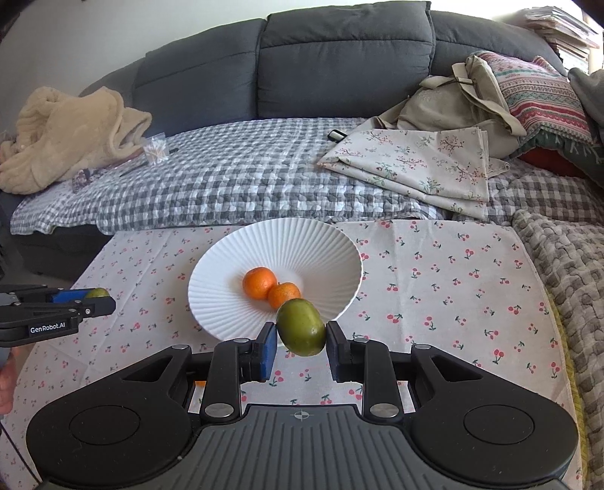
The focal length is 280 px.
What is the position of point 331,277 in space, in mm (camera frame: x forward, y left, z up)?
(340, -34, -20)

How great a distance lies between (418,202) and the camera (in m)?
0.42

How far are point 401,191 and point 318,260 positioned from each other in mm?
189

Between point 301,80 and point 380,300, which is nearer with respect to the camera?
point 380,300

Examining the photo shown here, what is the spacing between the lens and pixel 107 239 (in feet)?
1.92

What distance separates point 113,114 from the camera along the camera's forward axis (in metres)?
0.84

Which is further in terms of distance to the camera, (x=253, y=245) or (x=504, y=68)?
(x=504, y=68)

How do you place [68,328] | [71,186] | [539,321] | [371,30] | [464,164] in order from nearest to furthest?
[68,328], [539,321], [464,164], [371,30], [71,186]

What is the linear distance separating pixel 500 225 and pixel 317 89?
668 millimetres

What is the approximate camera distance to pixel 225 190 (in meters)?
0.49

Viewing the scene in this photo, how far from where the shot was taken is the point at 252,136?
2.365 feet

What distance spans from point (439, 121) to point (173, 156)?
68.0 cm

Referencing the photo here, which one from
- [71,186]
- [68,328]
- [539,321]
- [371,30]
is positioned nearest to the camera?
[68,328]

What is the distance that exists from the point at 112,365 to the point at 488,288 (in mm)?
503

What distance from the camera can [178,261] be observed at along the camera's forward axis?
43.9cm

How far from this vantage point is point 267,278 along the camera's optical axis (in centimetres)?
33.2

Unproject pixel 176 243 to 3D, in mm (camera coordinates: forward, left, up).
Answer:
(477, 230, 32)

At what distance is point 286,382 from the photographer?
0.27 m

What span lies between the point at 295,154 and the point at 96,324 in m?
0.49

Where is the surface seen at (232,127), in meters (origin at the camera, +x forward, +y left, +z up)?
(0.813, 0.226, 0.429)

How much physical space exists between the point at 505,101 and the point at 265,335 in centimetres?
66.5

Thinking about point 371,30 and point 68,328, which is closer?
point 68,328

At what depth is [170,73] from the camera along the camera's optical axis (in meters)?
0.85
